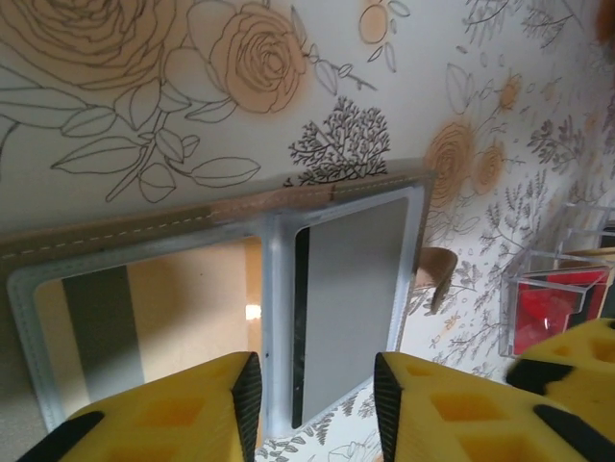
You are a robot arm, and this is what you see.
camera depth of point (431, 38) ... 13.6 cm
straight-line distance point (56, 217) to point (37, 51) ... 3.3 cm
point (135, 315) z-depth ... 9.6 cm
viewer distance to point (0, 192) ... 7.4 cm
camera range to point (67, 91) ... 7.5 cm
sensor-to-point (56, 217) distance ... 8.1 cm
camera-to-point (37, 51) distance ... 7.0 cm
